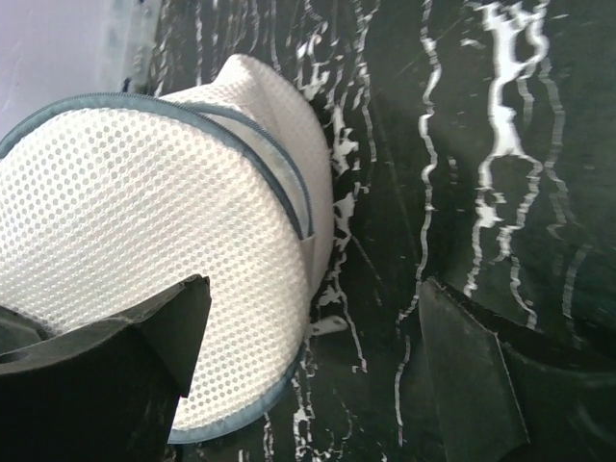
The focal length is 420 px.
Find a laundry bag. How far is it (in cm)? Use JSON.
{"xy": [144, 190], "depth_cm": 16.8}
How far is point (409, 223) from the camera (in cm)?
19.9
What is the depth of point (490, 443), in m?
0.083
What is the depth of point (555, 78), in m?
0.148
